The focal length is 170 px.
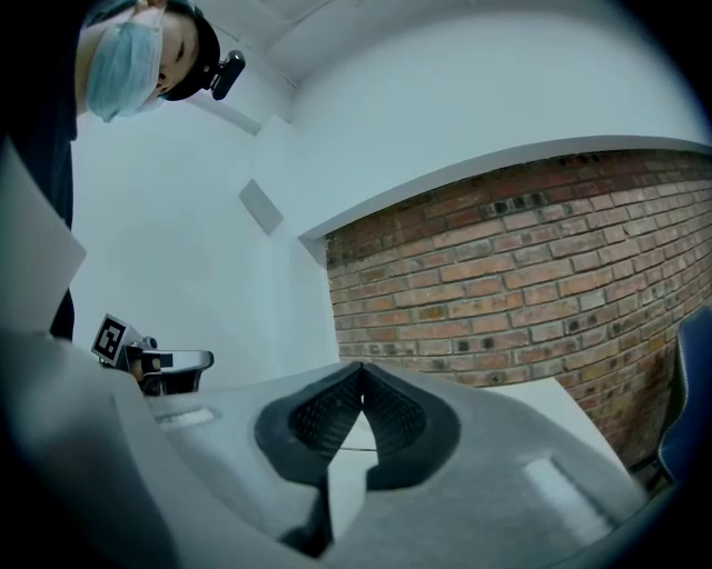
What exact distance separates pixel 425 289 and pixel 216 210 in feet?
2.90

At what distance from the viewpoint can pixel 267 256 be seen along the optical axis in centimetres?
71.1

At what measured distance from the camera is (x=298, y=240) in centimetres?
71.2

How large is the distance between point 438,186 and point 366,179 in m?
0.25

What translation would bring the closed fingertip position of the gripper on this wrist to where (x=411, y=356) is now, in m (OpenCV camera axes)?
(0.195, 0.216, 0.455)

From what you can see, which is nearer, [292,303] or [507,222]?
[507,222]

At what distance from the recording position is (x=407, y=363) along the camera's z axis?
0.56 m

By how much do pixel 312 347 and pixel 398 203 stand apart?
26.44 inches

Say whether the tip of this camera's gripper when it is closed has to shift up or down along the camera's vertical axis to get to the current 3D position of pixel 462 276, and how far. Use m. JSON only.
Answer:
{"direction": "up", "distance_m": 0.070}

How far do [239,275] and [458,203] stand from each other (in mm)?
865

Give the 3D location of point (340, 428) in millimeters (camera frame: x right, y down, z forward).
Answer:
(-10, 85, 79)

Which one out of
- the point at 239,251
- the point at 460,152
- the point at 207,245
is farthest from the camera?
the point at 239,251

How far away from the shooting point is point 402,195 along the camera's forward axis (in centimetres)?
52.2

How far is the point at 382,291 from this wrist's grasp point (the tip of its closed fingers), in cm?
54.4

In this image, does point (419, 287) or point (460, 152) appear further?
point (419, 287)

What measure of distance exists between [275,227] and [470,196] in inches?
31.50

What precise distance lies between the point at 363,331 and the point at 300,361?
10.69 inches

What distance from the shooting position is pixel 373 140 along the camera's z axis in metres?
0.52

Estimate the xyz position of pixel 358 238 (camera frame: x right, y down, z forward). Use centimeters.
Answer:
(0.0, -18.7, 71.5)

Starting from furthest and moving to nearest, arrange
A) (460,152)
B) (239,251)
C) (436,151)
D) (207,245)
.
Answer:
(239,251), (207,245), (436,151), (460,152)

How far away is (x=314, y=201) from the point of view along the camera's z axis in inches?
25.60

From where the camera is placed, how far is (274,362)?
2.019 feet

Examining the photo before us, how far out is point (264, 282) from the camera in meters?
0.67

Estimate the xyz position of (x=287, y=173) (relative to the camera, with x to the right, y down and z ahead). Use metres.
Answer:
(-0.351, -0.532, 0.713)

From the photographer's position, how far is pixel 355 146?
1.835ft

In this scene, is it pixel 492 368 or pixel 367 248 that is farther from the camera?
pixel 367 248

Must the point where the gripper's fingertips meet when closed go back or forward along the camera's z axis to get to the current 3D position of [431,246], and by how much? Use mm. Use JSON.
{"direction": "forward", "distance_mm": 449}
